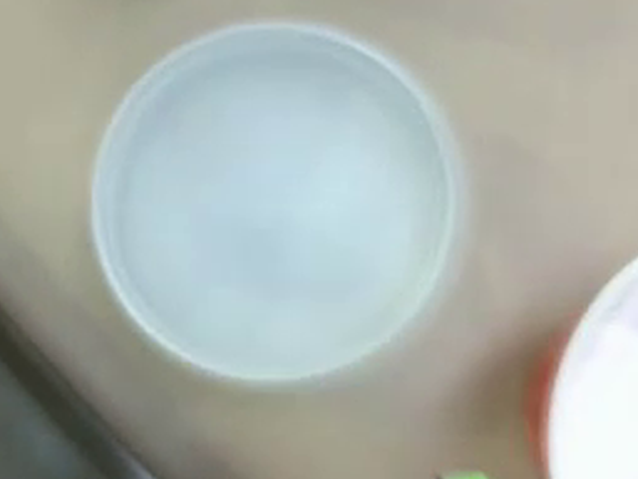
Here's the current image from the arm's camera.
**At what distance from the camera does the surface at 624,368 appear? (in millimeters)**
292 mm

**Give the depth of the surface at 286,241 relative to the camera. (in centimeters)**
31.4 cm

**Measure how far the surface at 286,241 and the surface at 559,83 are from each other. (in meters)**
0.131 m

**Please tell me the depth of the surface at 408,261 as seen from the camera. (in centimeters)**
32.0 cm

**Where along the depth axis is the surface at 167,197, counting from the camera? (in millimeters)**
307 mm

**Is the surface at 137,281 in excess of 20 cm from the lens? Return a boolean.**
True

